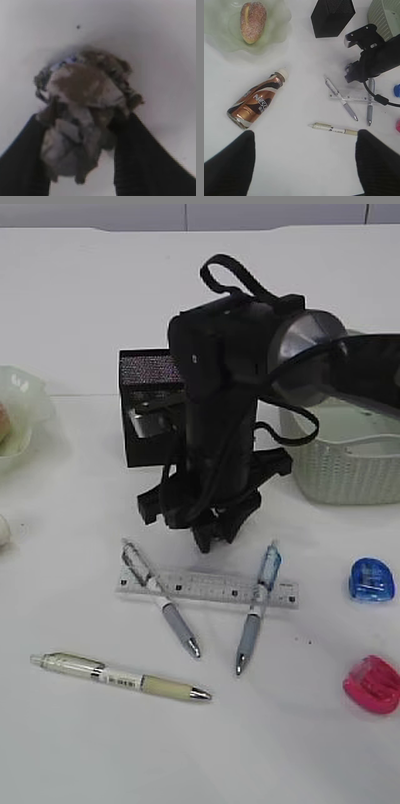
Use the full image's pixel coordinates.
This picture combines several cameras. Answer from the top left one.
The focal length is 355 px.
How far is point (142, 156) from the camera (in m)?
0.088
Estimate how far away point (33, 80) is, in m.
0.116
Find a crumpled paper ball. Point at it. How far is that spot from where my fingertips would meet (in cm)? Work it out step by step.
Where the fingertips would meet: pixel (80, 124), depth ≈ 12.1 cm
Crumpled paper ball: pixel (81, 106), depth ≈ 9.6 cm
Ahead = object depth - fingertip depth = 9.6 - 12.1 = -2.5 cm
Right of the fingertips ≈ 0.0 cm
Down from the fingertips ≈ -1.0 cm
Total distance = √(ahead² + right² + down²) = √((-2.5)² + 0.0² + (-1.0)²) = 2.7 cm
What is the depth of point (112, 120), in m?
0.103
